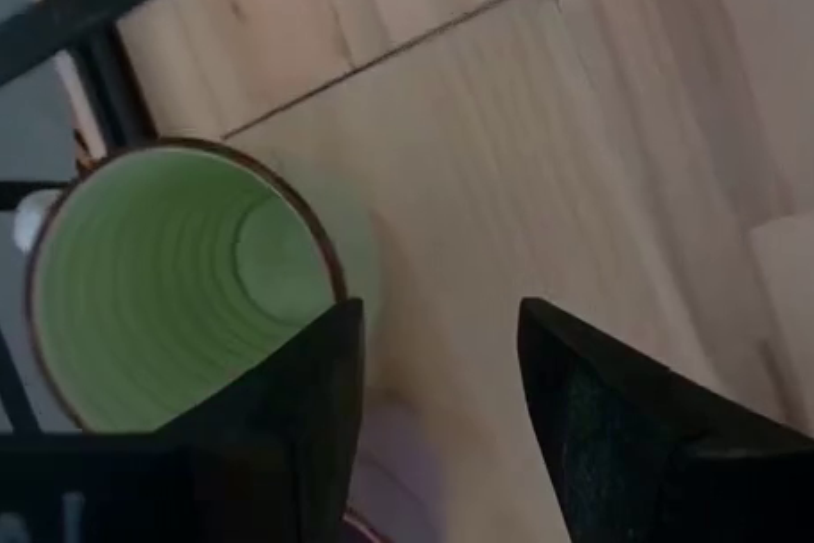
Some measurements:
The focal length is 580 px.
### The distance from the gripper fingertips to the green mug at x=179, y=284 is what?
12.8cm

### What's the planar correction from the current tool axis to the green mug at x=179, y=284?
left 8.8cm, then down 3.3cm

